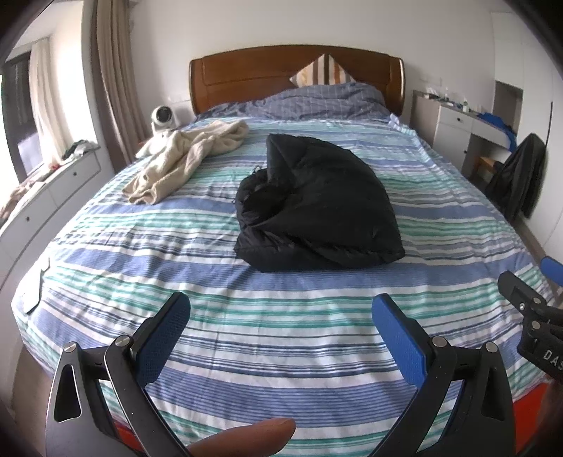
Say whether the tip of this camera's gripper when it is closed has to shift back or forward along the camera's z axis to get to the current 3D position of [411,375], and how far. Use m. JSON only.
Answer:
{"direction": "back", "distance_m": 0.073}

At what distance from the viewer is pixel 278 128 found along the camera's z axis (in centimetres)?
103.6

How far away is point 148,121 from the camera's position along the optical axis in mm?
1751

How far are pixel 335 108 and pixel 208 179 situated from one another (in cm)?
100.7

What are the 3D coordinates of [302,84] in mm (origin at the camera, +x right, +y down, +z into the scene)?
(158, -1086, 1309)

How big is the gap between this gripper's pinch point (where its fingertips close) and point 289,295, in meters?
0.162

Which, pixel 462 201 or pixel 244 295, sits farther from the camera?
pixel 462 201

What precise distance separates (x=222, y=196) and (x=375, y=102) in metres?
1.310

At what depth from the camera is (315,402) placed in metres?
0.172

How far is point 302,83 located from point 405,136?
844 mm

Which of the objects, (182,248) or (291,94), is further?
(291,94)

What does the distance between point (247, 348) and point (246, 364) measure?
21 mm

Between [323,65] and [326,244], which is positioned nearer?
[326,244]

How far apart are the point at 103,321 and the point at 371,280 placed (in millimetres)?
462

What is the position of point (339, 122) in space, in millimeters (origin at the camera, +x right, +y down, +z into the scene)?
(337, -630, 1090)

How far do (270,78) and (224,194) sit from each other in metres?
1.350

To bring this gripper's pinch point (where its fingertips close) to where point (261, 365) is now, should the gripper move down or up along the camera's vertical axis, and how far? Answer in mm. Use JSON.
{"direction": "down", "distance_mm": 115}

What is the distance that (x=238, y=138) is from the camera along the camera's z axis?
861mm

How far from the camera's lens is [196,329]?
25.2cm

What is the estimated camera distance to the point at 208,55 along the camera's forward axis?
4.174 feet

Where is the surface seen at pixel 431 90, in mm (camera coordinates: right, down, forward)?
(1365, -1290, 1274)

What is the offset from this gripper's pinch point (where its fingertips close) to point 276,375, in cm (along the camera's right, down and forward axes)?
(-0.4, 12.1, 7.2)

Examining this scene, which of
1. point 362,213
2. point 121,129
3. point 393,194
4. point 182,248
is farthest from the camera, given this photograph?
point 121,129

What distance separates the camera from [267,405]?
0.174 metres

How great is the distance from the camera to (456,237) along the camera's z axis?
35.8 centimetres

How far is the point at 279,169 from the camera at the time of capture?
0.300 m

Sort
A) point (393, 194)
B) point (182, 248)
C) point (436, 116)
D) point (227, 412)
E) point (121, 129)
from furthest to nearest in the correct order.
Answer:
point (121, 129), point (436, 116), point (393, 194), point (182, 248), point (227, 412)
